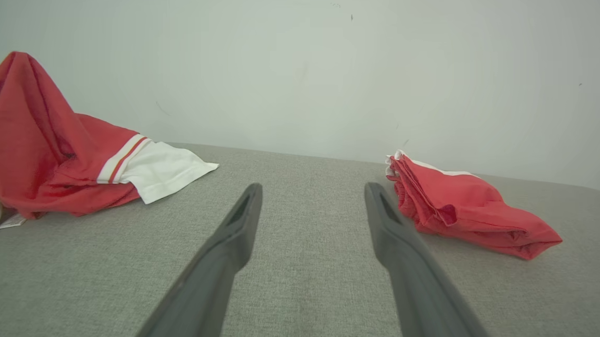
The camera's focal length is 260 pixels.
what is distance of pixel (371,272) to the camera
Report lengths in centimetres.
22.8 centimetres
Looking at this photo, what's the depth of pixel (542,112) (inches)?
23.0 inches
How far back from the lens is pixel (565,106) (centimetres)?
57.5 centimetres
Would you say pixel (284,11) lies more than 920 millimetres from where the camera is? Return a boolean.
False
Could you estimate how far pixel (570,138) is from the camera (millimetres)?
604 millimetres
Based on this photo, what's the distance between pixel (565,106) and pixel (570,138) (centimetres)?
9.3 centimetres
